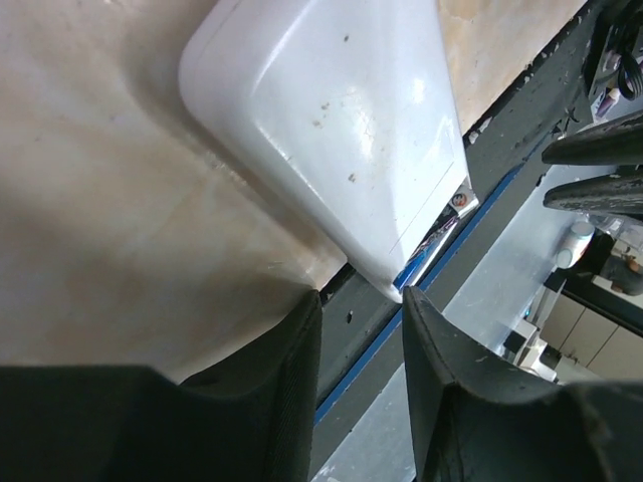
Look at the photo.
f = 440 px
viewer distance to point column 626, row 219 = 14.6 cm
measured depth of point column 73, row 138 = 7.0 cm
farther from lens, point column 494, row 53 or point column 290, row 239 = Point column 494, row 53
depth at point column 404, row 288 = 15.6 cm
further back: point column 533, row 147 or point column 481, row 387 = Point column 533, row 147
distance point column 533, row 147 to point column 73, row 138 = 24.7 cm
